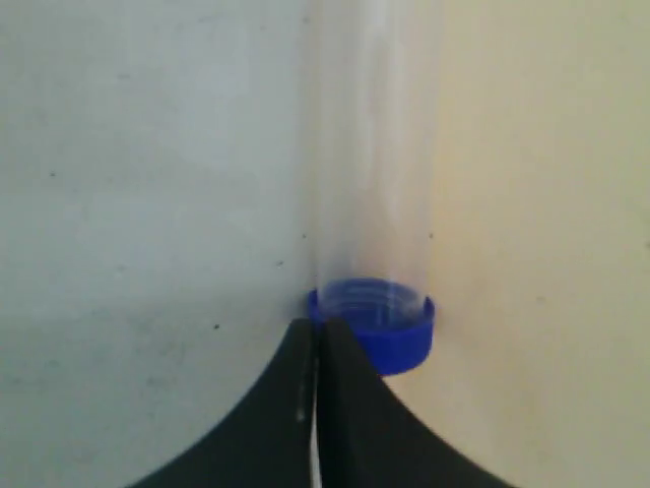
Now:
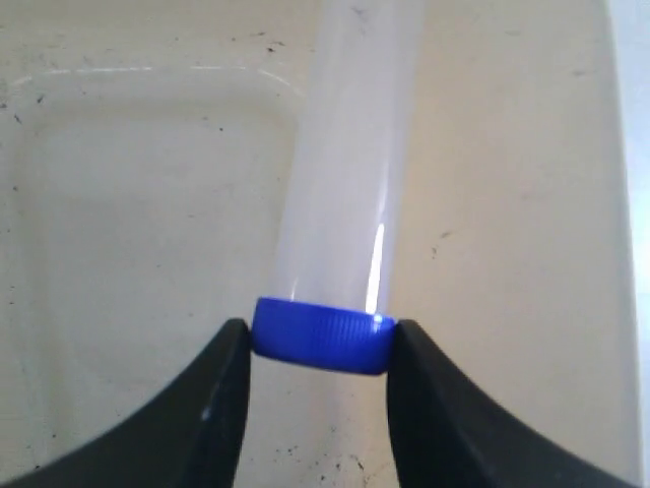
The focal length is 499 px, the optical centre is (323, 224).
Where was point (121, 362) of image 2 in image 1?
[14, 221]
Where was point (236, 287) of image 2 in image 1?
[242, 92]
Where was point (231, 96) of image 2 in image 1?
out of view
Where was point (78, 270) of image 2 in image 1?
out of view
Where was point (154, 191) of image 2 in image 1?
out of view
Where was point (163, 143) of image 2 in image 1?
out of view
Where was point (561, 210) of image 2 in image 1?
out of view
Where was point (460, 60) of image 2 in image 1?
out of view
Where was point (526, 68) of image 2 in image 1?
out of view
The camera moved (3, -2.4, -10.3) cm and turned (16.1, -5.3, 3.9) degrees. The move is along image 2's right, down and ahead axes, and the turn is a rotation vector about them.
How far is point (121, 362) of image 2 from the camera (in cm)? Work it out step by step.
Same point in image 1: (14, 221)
Lens distortion: small
Without the rotation = (14, 221) rotated by (-16.1, 5.3, -3.9) degrees = (68, 381)
Shift in x = 68 - 121 = -53 px
Pixels from centre = 68 - 323 = -255 px
Depth = (focal length · move right - pixels from centre · move ahead) / shift = (499 · 3 - (-255) · (-10.3)) / (-53) = (1497 - 2626.5) / (-53) = -1129.5 / (-53) = 21.3 cm
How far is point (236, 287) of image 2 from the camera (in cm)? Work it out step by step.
Same point in image 1: (242, 92)
Lens distortion: small
Without the rotation = (242, 92) rotated by (-16.1, 5.3, -3.9) degrees = (287, 240)
Shift in x = 287 - 236 = 51 px
Pixels from centre = 287 - 323 = -36 px
Depth = (focal length · move right - pixels from centre · move ahead) / shift = (499 · 3 - (-36) · (-10.3)) / 51 = (1497 - 370.8) / 51 = 1126.2 / 51 = 22.1 cm
